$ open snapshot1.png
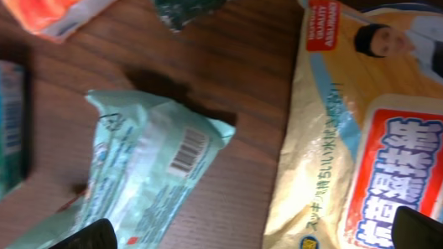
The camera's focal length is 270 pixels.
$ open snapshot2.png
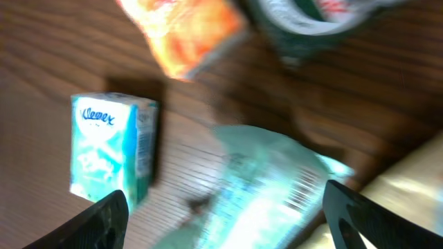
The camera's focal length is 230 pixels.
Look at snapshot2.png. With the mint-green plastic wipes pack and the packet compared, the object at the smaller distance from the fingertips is the mint-green plastic wipes pack.
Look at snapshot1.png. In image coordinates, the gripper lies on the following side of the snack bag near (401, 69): left.
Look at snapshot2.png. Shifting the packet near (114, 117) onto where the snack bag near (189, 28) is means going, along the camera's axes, 0.049 m right, 0.046 m up and 0.020 m back.
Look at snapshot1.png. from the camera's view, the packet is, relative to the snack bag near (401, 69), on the left.
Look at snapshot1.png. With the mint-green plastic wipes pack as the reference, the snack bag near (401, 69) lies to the right in the picture.
